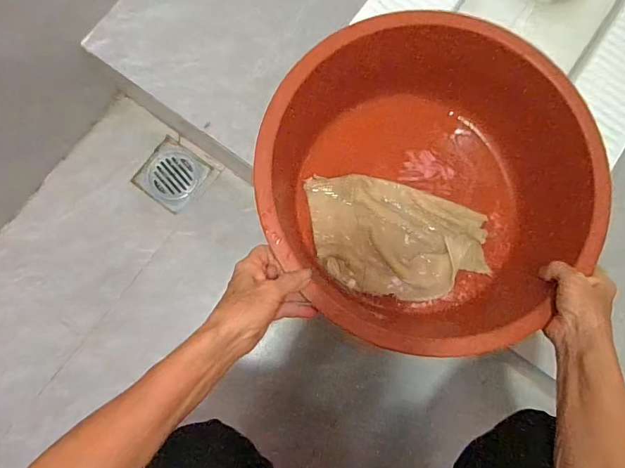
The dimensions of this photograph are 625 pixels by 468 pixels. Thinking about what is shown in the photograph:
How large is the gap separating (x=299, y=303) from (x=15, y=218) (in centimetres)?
56.0

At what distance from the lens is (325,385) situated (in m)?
0.646

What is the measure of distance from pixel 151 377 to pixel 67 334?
43.2 cm

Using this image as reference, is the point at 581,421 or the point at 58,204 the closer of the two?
the point at 581,421

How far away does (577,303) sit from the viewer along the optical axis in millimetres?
395

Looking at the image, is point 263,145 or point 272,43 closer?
point 263,145

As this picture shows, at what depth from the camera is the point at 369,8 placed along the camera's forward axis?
0.613m

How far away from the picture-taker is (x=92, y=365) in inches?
25.65

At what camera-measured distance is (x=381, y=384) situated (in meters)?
0.647

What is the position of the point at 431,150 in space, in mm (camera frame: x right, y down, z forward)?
(179, -126, 605)

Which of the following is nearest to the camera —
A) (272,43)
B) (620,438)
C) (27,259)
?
(620,438)

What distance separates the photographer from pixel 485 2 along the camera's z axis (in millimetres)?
768

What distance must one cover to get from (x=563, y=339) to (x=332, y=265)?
0.876 feet

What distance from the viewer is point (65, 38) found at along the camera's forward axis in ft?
2.037

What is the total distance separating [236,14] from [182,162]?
259 millimetres

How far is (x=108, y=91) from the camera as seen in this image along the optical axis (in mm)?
709

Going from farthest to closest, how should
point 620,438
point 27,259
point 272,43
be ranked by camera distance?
point 27,259 → point 272,43 → point 620,438

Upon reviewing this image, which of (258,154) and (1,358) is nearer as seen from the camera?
(258,154)

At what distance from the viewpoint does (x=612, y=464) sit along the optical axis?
0.323m

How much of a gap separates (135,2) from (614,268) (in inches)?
33.03

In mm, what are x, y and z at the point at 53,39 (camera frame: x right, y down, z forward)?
(-390, -293, 606)

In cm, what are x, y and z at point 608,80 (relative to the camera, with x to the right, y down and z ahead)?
(45.0, -23.4, 61.3)

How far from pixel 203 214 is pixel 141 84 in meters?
0.220
